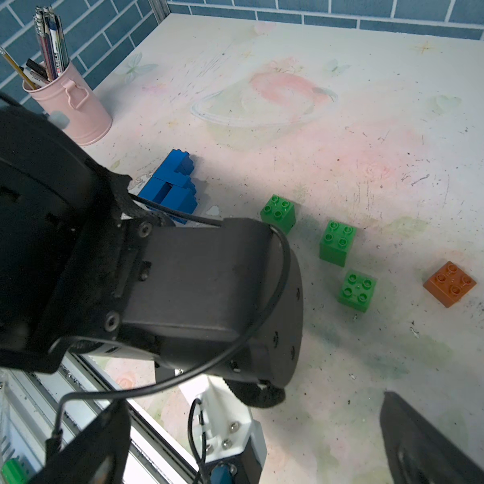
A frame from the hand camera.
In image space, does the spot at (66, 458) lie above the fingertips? no
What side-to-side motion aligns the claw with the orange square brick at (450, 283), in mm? right 205
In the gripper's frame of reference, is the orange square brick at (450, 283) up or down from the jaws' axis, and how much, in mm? down 66
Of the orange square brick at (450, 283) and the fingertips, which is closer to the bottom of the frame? the fingertips
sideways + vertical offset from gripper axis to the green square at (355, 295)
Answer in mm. right 115, then down 86
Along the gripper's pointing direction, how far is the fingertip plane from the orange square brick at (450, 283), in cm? 17.5
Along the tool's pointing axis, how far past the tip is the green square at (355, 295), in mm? 184
